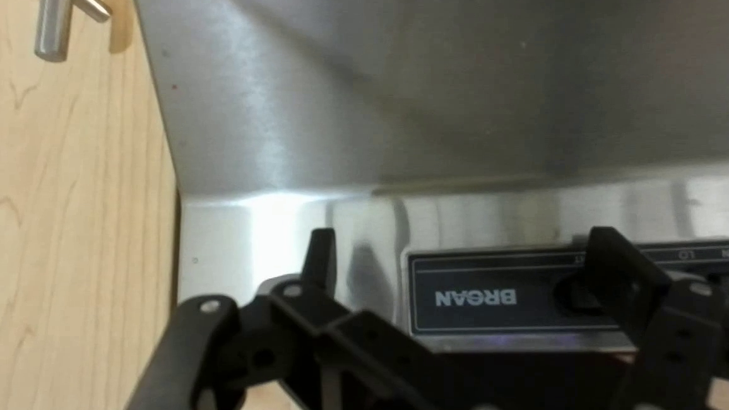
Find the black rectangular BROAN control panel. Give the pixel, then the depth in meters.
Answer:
[505,320], 0.169 meters

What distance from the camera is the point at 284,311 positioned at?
0.107 metres

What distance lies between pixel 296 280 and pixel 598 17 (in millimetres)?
104

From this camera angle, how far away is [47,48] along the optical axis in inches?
7.84

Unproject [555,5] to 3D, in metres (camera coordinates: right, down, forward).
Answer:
(0.049, -0.051, 0.117)

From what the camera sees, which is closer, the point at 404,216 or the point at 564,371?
the point at 564,371

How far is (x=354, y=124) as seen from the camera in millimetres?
157

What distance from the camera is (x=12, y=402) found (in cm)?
20.4

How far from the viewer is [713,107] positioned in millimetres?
144

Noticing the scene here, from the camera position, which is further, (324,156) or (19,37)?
(19,37)

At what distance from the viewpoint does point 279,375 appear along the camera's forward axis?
0.116 metres

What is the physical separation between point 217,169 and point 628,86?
0.478 ft

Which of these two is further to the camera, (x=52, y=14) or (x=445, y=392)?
(x=52, y=14)

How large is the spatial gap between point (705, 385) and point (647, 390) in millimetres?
12

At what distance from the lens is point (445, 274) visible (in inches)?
6.93

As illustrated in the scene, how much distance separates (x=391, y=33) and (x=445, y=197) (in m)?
0.076

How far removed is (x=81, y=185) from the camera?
219 mm

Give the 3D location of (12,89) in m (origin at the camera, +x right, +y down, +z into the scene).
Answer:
(-0.177, -0.058, 0.238)

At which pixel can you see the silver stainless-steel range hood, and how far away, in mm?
(442, 111), 150 mm
